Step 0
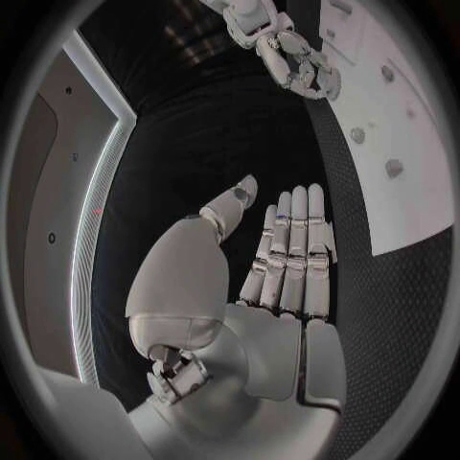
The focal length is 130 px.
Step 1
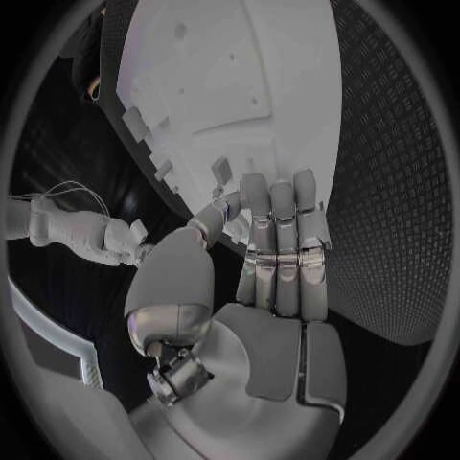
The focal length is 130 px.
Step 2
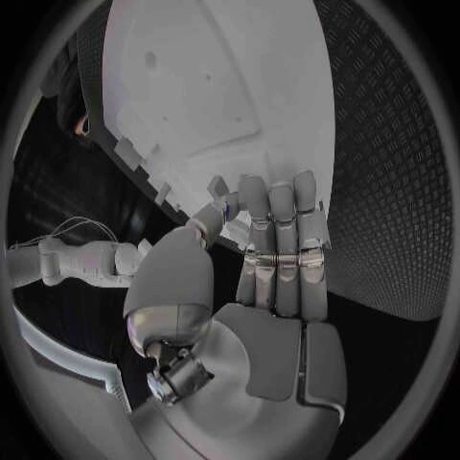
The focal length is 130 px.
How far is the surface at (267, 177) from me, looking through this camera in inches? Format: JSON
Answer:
{"result_in": 4.2}
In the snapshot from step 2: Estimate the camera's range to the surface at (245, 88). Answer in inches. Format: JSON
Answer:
{"result_in": 2.4}
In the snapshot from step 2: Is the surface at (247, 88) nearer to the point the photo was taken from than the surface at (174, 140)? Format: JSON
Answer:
{"result": true}
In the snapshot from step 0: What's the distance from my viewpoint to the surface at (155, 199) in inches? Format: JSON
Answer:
{"result_in": 29.2}
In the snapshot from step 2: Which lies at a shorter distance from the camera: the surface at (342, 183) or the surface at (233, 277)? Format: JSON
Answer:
{"result": "surface at (342, 183)"}
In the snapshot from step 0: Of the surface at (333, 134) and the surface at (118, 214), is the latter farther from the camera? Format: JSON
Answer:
{"result": true}
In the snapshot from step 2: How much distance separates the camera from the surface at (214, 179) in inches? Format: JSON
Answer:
{"result_in": 5.4}
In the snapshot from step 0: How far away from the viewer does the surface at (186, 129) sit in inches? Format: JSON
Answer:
{"result_in": 32.8}
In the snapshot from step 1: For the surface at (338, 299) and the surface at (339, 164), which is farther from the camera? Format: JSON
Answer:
{"result": "surface at (338, 299)"}
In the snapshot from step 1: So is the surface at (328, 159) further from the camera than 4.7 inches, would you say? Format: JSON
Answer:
{"result": false}
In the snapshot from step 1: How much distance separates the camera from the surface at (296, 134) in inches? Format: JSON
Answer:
{"result_in": 3.2}
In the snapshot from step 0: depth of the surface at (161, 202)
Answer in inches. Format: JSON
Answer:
{"result_in": 28.4}
